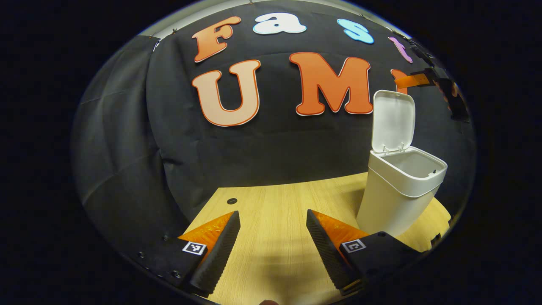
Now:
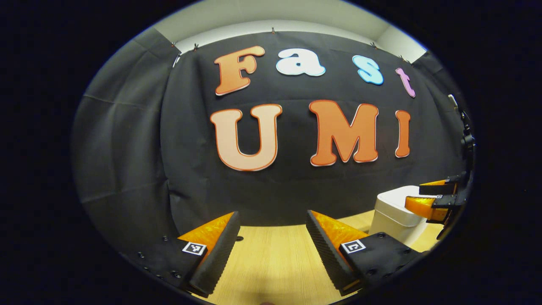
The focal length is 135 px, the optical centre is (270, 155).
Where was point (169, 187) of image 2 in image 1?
[161, 156]
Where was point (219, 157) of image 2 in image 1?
[204, 117]
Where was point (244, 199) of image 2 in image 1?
[234, 157]
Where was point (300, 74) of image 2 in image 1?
[279, 32]
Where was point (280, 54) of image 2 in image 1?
[257, 19]
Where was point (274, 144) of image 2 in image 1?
[255, 96]
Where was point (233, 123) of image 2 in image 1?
[213, 83]
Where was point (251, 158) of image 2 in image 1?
[234, 112]
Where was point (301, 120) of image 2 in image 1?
[282, 72]
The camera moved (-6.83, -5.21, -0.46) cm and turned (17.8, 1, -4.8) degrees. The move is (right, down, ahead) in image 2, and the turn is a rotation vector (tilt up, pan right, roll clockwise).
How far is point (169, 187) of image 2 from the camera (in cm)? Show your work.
Match in image 1: (161, 156)
Lens distortion: too large to triangulate
Depth by eye ≈ 51.2 cm
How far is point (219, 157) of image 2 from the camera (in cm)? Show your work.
Match in image 1: (204, 117)
Lens distortion: too large to triangulate
Depth by eye ≈ 60.7 cm
